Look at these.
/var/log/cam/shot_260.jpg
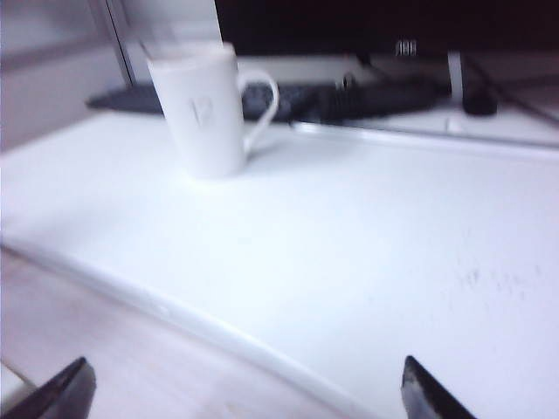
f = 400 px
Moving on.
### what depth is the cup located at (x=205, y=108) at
approx. 37.7cm

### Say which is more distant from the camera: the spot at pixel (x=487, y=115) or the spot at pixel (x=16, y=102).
the spot at pixel (x=16, y=102)

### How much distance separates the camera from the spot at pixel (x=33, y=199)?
approx. 42.6cm

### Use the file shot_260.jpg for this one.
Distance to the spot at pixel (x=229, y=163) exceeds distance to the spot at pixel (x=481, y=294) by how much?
approx. 17.8cm

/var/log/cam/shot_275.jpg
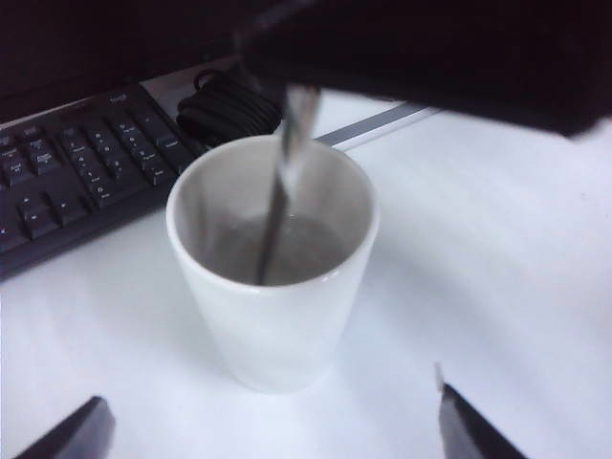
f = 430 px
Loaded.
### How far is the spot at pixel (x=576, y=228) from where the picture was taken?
approx. 33.7cm

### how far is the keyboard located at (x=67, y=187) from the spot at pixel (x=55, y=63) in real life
approx. 8.7cm

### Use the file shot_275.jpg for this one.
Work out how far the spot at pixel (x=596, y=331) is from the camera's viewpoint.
approx. 28.3cm

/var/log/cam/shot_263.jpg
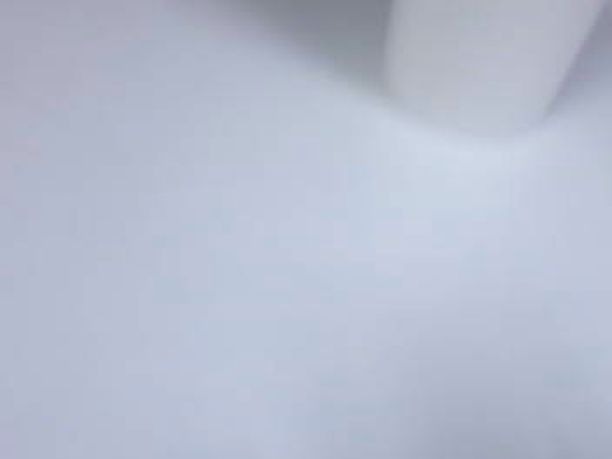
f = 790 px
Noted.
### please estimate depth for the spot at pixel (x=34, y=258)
approx. 22.7cm

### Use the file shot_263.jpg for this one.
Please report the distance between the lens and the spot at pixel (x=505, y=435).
approx. 20.5cm

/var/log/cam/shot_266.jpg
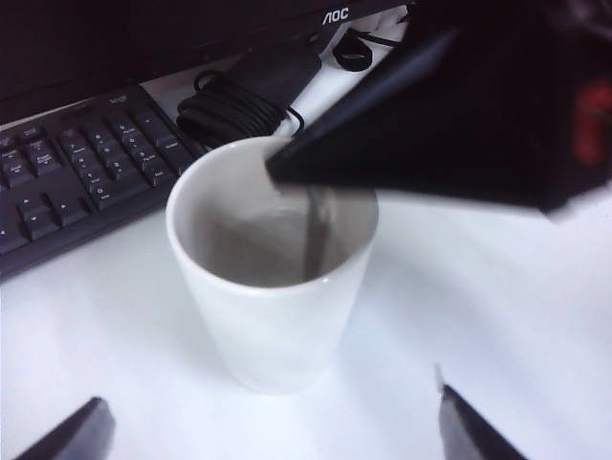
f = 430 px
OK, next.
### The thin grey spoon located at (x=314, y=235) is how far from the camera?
approx. 22.8cm

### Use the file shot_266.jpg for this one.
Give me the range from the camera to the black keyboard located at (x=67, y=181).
approx. 31.0cm

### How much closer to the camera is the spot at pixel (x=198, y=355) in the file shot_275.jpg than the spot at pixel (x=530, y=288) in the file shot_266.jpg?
4.0cm

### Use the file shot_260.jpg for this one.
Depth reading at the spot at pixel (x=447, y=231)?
approx. 29.7cm

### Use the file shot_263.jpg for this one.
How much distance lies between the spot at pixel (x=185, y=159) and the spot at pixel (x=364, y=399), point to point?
approx. 10.6cm

